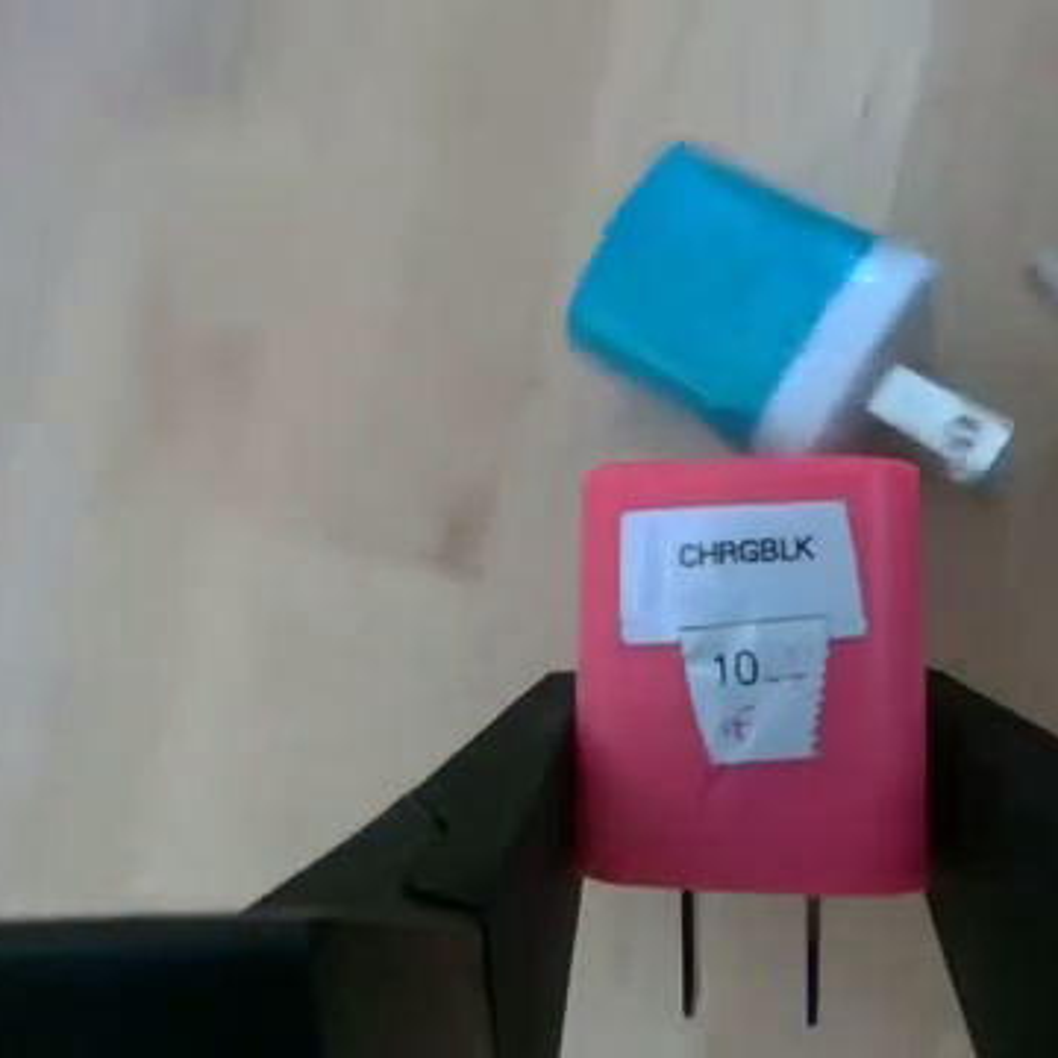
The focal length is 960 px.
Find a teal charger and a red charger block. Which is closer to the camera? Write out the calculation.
Teal charger: pixel (750, 307), depth ~ 11.0 cm
Red charger block: pixel (750, 656), depth ~ 8.6 cm
Compare the depths: 8.6 < 11.0
Closer: red charger block
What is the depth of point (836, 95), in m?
0.14
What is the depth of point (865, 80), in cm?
13.9
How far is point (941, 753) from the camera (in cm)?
9.0
